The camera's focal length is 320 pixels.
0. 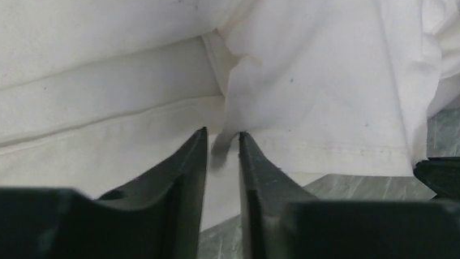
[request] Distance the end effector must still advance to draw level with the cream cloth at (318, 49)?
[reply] 5.6 centimetres
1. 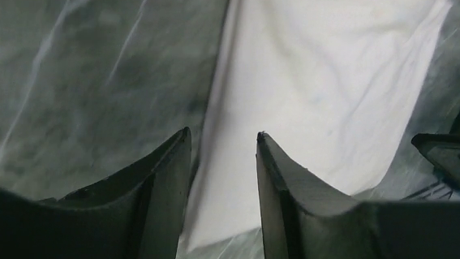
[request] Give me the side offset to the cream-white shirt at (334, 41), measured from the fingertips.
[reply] 7.4 centimetres to the right
